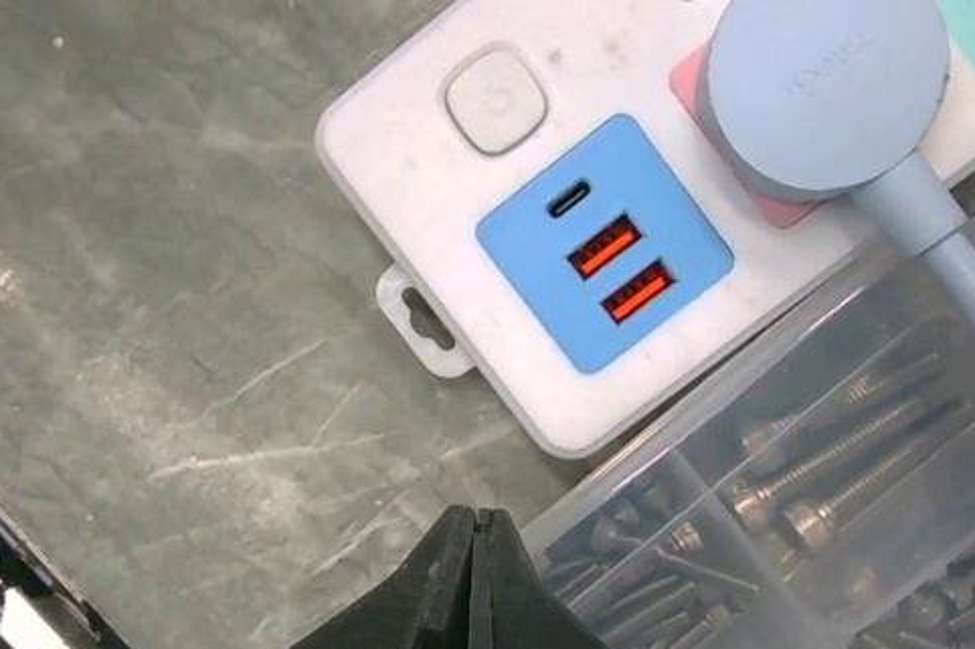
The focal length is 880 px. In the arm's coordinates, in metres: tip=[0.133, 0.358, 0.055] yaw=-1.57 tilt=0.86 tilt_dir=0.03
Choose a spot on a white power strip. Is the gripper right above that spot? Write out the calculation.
White power strip: at (549, 55)
Going straight down, the gripper lands at: (490, 498)
Gap right in the image ≈ 0.012 m
Gap up in the image ≈ 0.081 m
Image right, in the arm's axes = (cos(yaw), sin(yaw)) = (cos(-1.57), sin(-1.57)) = (0.001, -1.000)
Image up, in the arm's axes = (-sin(yaw), cos(yaw)) = (1.000, 0.001)
Move = gap right × image right + gap up × image up = 0.012 × (0.001, -1.000) + 0.081 × (1.000, 0.001) = (0.081, -0.012) m
Goal = tip + move = (0.133, 0.358) + (0.081, -0.012) = (0.214, 0.346) m
Length of the move = √(0.081² + (-0.012)²) = 0.082 m
Lined up (within 0.02 m)? 0.082 ≥ 0.02, so no
